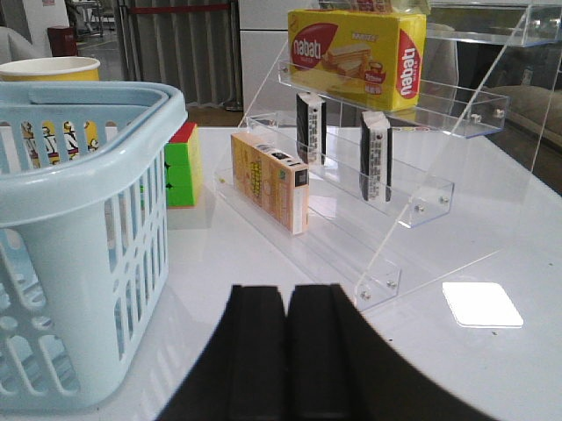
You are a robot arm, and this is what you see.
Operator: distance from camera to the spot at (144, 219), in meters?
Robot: 0.33 m
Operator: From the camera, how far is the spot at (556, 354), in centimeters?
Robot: 34 cm
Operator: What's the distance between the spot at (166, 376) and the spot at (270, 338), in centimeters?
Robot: 27 cm
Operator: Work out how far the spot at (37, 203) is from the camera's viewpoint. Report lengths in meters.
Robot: 0.19 m
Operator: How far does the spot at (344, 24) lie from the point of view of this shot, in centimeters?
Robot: 47 cm
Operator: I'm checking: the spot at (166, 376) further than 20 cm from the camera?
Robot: yes
